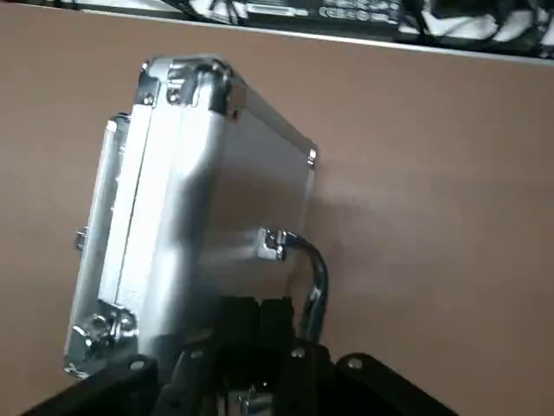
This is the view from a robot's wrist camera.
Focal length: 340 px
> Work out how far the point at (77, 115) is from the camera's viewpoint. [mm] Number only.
436
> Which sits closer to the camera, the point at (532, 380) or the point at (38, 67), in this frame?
point at (532, 380)
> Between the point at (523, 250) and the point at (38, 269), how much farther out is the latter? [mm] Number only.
59
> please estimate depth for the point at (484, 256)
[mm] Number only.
387
